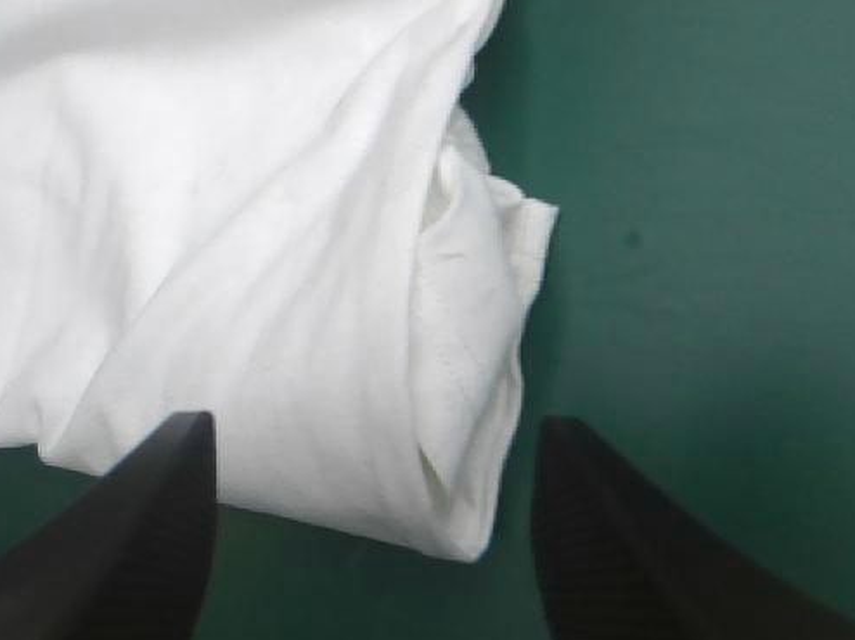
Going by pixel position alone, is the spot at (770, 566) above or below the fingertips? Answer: Below.
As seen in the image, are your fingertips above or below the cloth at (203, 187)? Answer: Below.
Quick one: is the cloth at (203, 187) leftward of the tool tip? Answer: Yes.
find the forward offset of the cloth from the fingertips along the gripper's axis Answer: 15.7 cm.
